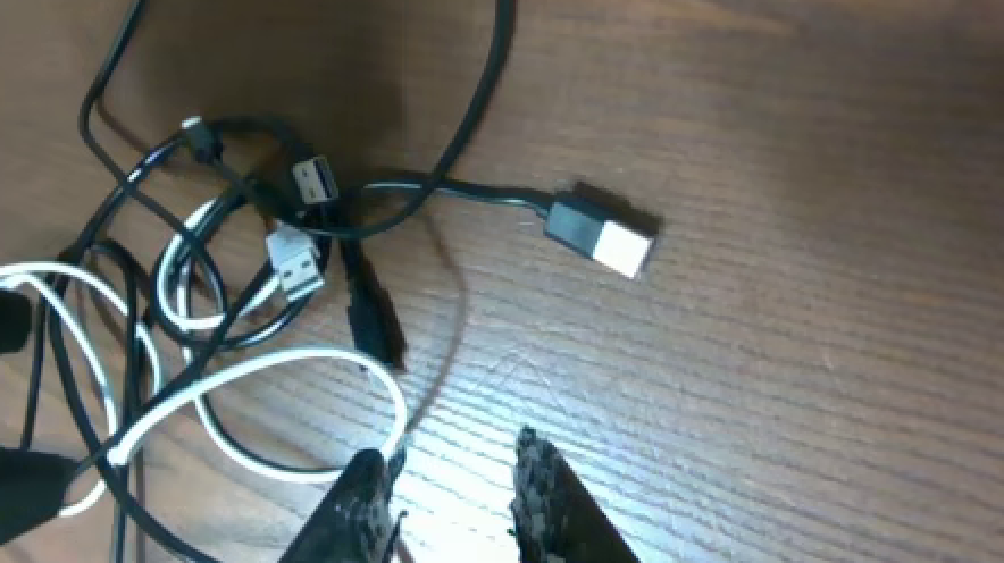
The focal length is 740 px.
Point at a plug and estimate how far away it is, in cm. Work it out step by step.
Position in the image: (584, 225)
Edges: (550, 208), (645, 256)
Span in pixels = sqrt((645 - 550)^2 + (256 - 208)^2) = 106 px
Real span ≈ 2.8 cm
Distance from the camera = focal length * real span / span in pixels = 740 * 2.8 / 106 = 19.5 cm
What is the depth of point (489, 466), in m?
0.218
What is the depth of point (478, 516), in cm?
22.0
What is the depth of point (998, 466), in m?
0.171
